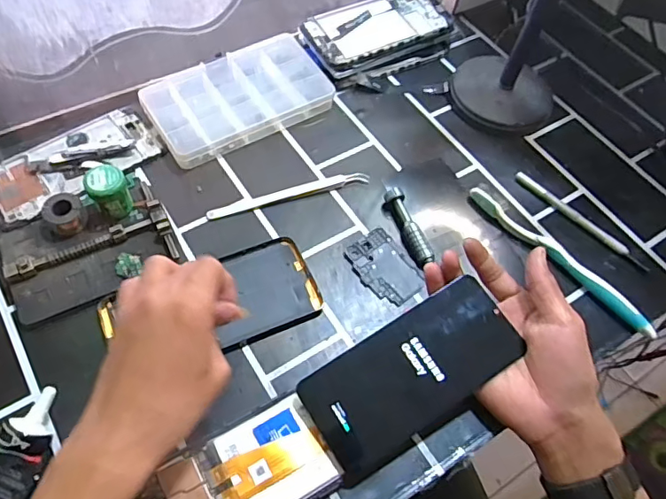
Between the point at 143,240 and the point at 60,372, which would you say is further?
the point at 143,240

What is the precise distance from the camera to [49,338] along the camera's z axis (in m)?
0.384

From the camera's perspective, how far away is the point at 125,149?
0.474 metres

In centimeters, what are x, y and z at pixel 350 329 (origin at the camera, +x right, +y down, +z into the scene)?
(1.3, 6.3, 40.9)

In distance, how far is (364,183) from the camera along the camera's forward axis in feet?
1.583

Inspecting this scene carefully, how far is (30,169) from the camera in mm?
457

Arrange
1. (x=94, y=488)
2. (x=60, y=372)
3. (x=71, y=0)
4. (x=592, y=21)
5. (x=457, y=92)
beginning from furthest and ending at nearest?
(x=592, y=21), (x=457, y=92), (x=71, y=0), (x=60, y=372), (x=94, y=488)

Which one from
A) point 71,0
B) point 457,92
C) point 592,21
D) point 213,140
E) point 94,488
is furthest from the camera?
point 592,21

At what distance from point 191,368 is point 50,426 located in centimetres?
13.8

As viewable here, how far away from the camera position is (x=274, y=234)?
447 millimetres

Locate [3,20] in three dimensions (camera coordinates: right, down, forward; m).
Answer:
(-0.256, -0.178, 0.398)

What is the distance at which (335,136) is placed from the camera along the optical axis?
1.692ft

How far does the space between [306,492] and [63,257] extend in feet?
0.839

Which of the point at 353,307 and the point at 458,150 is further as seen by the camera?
the point at 458,150

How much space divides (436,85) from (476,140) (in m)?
0.085

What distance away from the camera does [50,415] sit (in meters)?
0.353

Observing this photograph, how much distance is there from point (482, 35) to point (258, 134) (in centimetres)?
30.4

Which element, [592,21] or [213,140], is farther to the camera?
[592,21]

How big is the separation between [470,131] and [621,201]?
158 millimetres

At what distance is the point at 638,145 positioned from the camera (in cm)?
53.5

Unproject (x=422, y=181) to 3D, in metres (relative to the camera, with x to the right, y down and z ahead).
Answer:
(0.084, -0.064, 0.494)

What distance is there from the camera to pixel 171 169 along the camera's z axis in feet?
1.558

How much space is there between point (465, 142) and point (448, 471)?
31.0 centimetres
